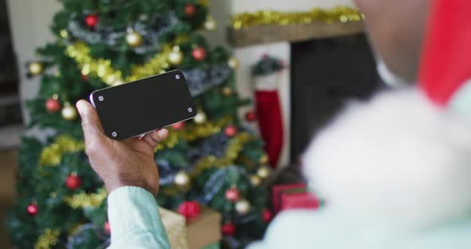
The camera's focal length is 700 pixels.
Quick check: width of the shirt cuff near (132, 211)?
9 centimeters

